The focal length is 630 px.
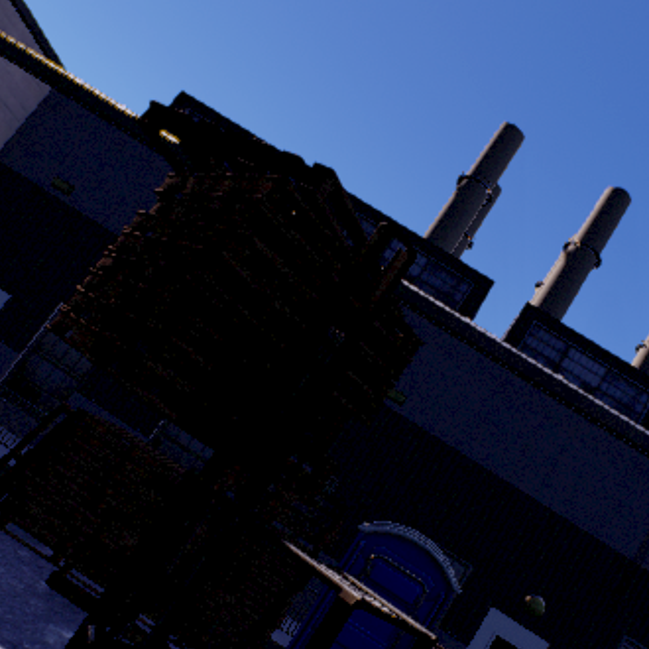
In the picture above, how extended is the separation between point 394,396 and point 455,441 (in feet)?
5.61

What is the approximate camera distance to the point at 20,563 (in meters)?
7.79

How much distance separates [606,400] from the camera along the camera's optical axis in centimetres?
1699

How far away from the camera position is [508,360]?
7.99 m

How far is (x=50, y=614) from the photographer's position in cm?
675

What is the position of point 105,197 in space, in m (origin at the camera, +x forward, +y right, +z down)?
(16.07, -5.03, -2.76)

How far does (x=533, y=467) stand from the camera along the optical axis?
13.4m

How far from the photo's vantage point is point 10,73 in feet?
52.1

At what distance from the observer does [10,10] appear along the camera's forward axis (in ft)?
49.8

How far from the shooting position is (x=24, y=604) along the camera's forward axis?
663 cm

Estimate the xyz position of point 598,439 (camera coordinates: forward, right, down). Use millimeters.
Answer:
(13553, 6283, 2669)

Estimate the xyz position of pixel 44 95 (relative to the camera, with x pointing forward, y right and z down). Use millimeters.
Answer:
(16996, -6591, -5237)

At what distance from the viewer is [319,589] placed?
12.8 metres

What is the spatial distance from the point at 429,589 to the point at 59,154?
13736 mm
